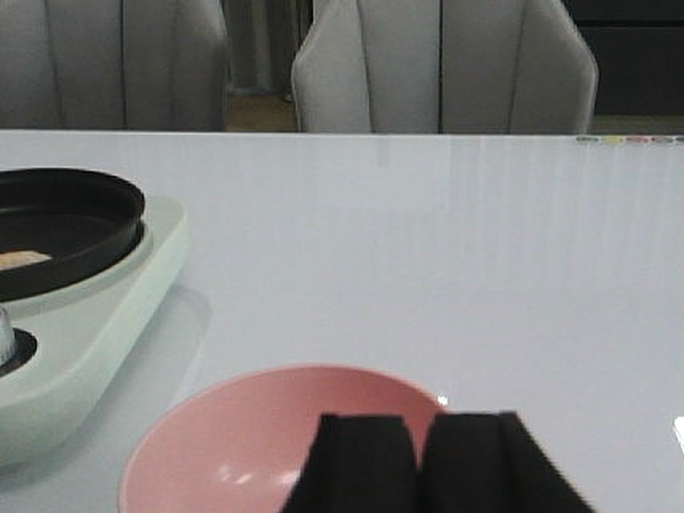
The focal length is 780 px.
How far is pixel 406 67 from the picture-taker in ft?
4.283

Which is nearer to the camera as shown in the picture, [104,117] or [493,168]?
[493,168]

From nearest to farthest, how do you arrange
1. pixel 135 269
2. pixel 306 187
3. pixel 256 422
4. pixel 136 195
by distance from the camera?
1. pixel 256 422
2. pixel 135 269
3. pixel 136 195
4. pixel 306 187

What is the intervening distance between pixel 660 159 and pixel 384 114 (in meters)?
0.580

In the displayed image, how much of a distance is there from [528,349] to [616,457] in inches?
4.21

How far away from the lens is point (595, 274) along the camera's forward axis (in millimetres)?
575

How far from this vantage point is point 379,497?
9.0 cm

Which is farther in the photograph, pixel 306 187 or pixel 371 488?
pixel 306 187

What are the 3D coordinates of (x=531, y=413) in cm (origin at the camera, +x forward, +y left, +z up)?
(42.3, -10.3, -8.5)

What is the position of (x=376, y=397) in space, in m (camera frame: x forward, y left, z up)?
(0.356, -0.016, -0.064)

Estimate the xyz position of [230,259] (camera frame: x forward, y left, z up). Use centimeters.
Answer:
(61.5, 8.5, -0.2)

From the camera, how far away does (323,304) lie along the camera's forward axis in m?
0.546

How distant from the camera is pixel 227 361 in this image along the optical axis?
1.585 ft

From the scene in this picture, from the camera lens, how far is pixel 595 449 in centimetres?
39.4

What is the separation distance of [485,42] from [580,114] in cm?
21.8

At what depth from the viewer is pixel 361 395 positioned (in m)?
0.359

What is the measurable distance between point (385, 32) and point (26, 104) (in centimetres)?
74.4

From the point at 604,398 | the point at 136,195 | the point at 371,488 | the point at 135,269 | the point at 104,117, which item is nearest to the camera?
the point at 371,488

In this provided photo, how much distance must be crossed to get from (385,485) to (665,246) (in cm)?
57.9

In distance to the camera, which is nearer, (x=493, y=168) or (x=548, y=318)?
(x=548, y=318)

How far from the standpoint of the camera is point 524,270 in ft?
1.908

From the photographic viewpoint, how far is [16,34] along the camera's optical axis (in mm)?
1550

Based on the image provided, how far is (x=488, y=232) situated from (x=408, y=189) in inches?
4.88
